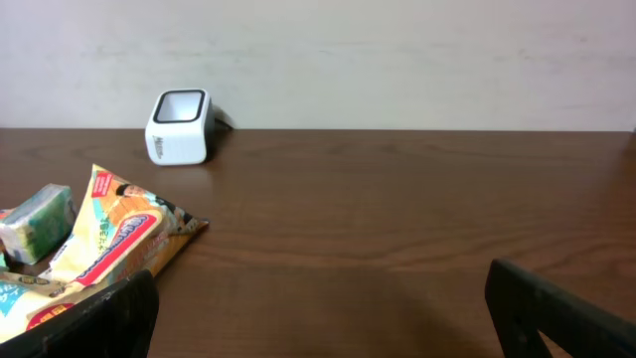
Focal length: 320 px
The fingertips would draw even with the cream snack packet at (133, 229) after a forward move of 6.5 inches.
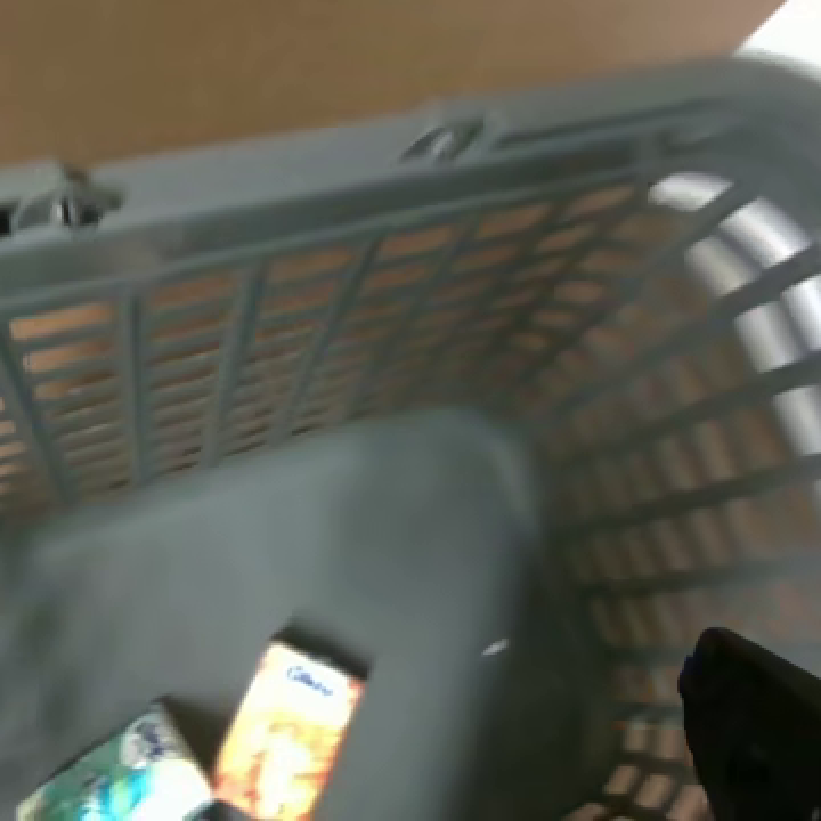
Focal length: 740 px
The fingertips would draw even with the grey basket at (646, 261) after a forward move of 8.8 inches.
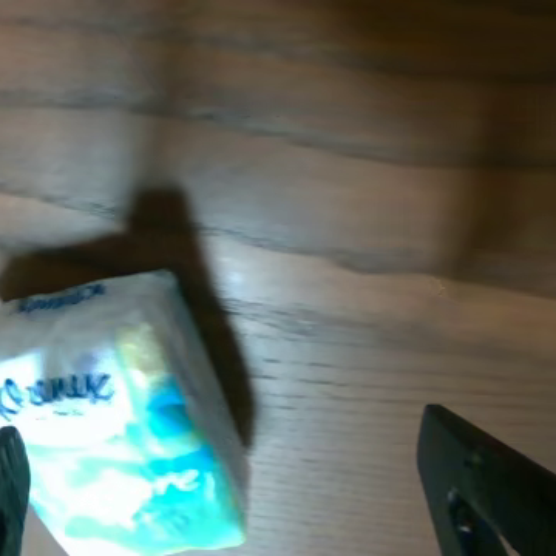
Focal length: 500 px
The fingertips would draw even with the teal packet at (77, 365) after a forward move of 0.5 inches.
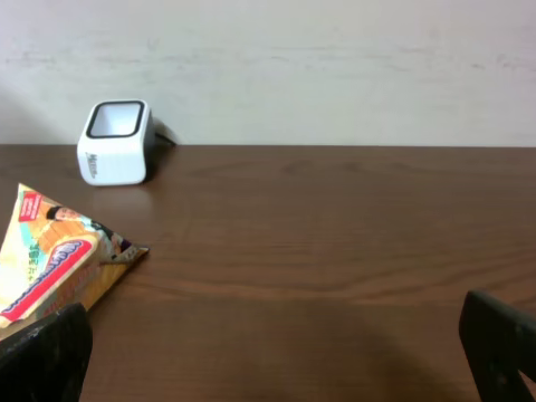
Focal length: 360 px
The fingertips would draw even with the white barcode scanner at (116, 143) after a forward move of 15.0 inches.
